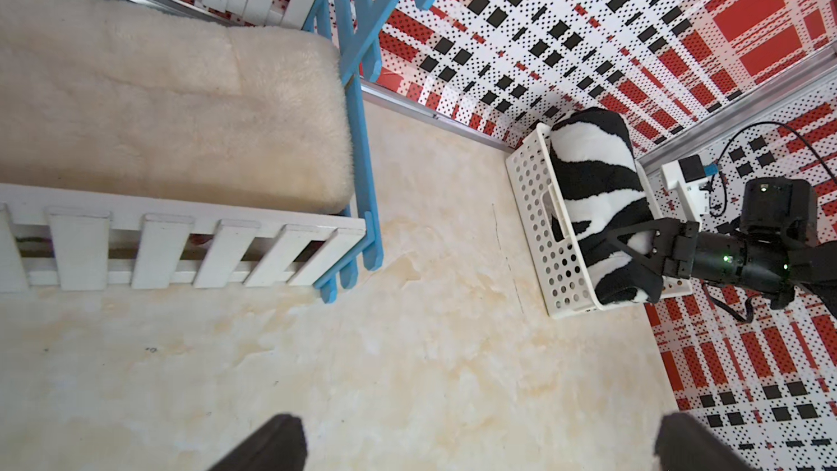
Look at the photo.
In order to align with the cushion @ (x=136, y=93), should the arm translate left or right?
left

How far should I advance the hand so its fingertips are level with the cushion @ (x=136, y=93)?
around 6.8 inches

